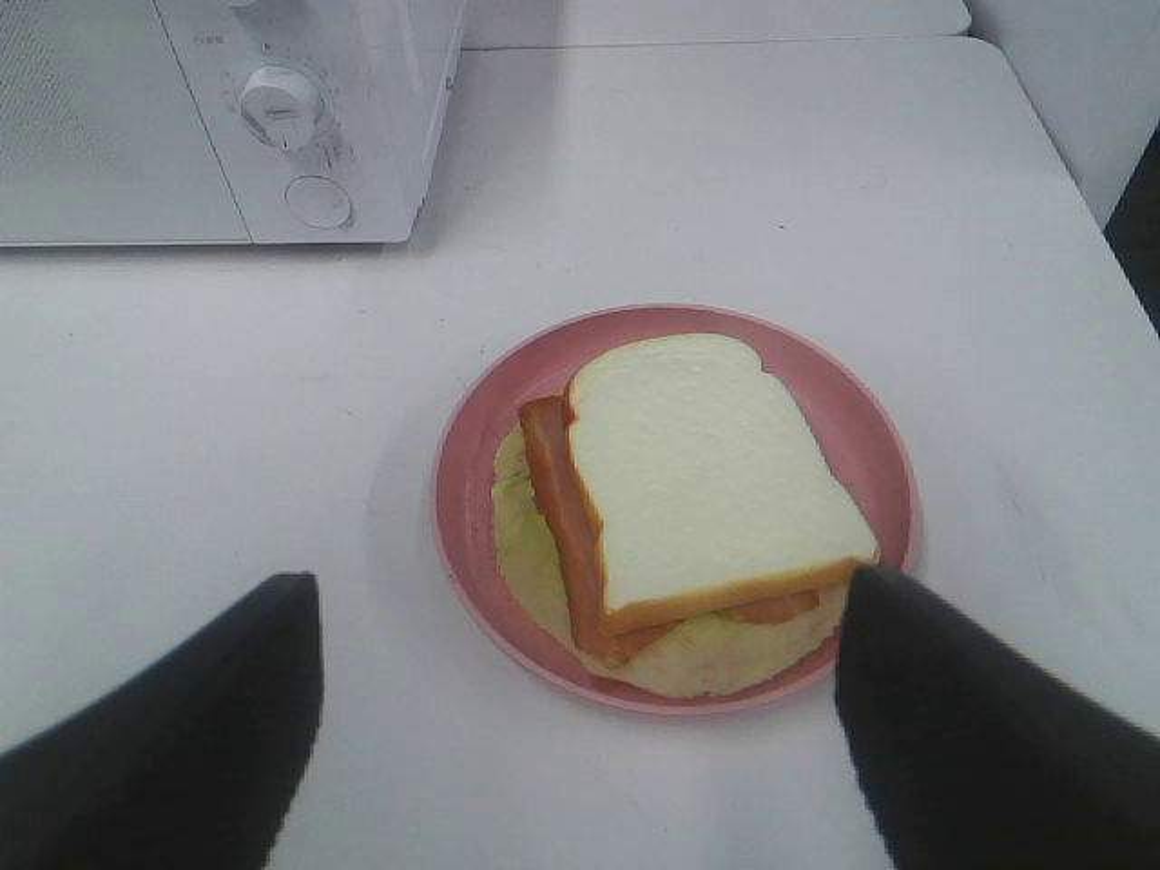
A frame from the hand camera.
1. A point one quarter of the way from the sandwich at <682, 535> toward the round door button at <319, 203> lies on which side of the sandwich at <682, 535>, left or right?
1: left
2: right
1: left
2. Which way should the gripper drift, right or left, to bump into the pink plate at <856, 434>?
1: right
2: left
1: right
3. Would sliding the sandwich at <682, 535> leftward in the image start closing the horizontal gap to the round door button at <319, 203>?
1: yes
2: no
1: yes
